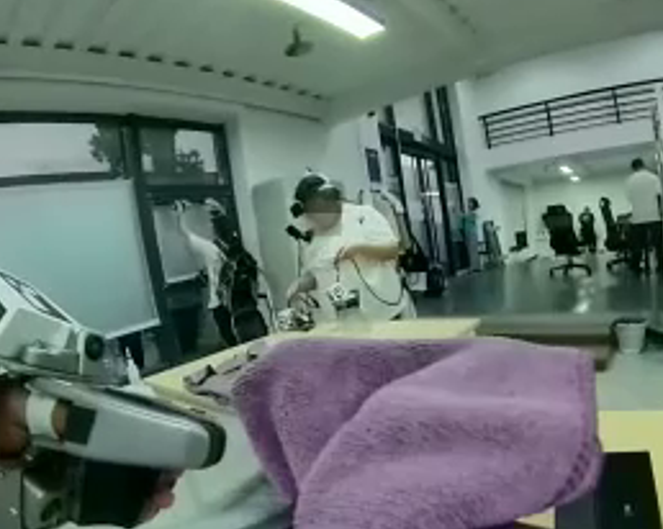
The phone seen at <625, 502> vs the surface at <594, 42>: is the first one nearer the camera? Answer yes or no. yes
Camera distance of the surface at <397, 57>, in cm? roughly 353.2 cm
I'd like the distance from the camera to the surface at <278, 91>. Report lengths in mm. roughly 3872 mm
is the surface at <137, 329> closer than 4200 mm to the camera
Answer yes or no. yes
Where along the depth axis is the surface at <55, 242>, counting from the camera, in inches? roughly 103.3 in
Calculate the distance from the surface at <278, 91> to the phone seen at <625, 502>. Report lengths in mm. roughly 4184 mm
